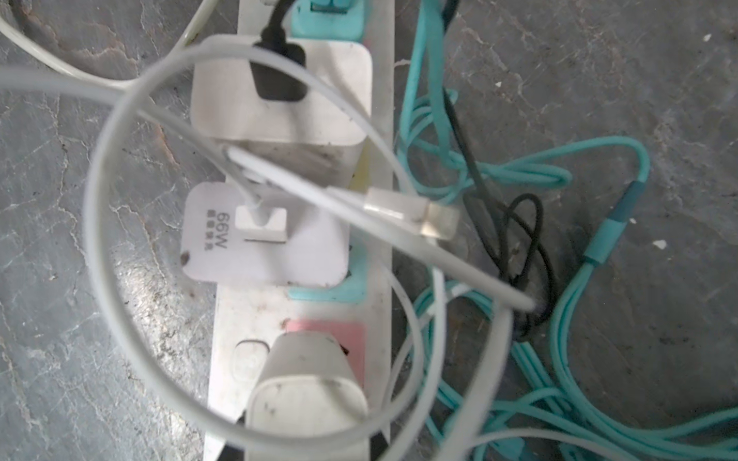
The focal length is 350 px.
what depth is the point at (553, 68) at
I'd say 0.215 m.
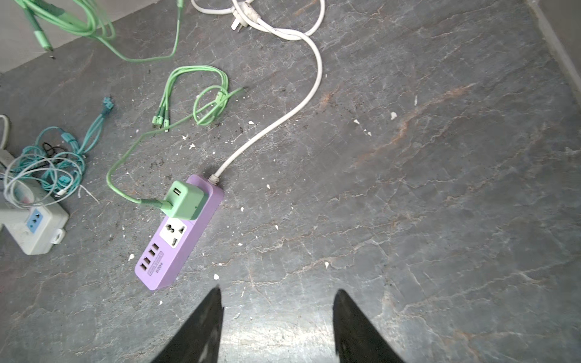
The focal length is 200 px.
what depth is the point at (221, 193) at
I'd say 0.309 m.
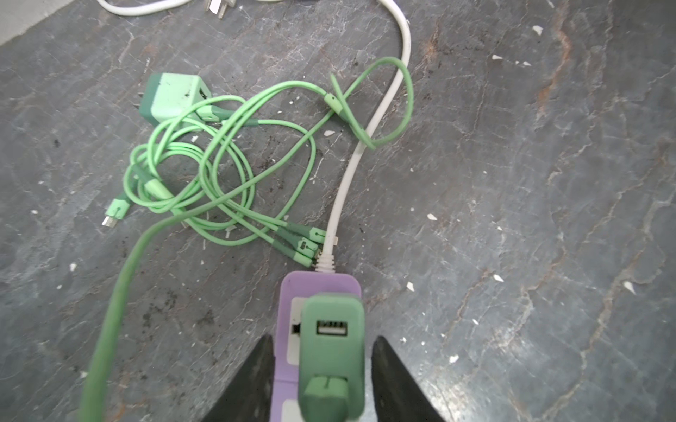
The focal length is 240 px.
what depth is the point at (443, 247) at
I'd say 0.171 m.
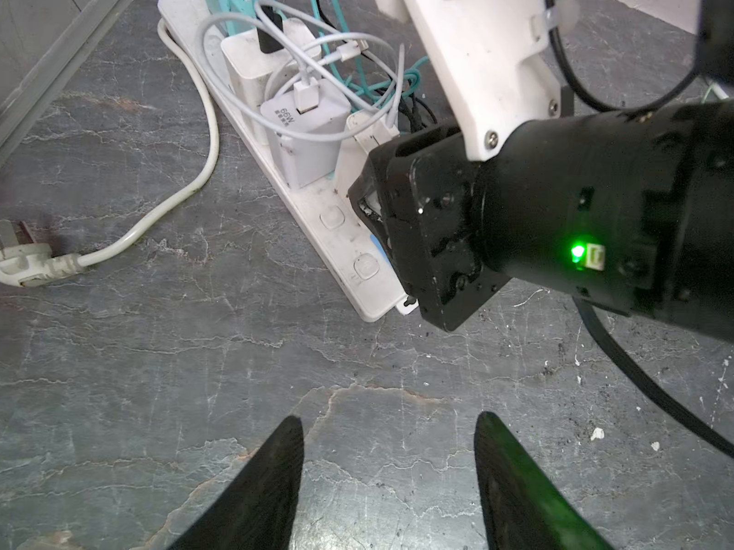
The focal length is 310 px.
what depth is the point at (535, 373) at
I'd say 0.239 m.
